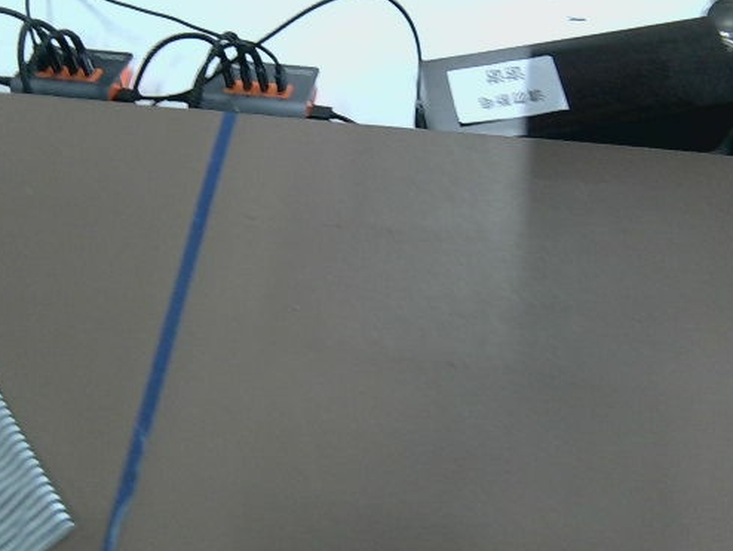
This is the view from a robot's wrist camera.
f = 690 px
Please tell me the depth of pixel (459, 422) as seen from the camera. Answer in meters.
0.392 m
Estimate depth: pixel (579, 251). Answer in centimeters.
42.6 cm
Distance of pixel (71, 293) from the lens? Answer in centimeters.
43.9 cm
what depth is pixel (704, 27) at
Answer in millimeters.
516 mm
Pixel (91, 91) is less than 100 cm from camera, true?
yes
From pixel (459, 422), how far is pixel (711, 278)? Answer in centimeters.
17.6 cm
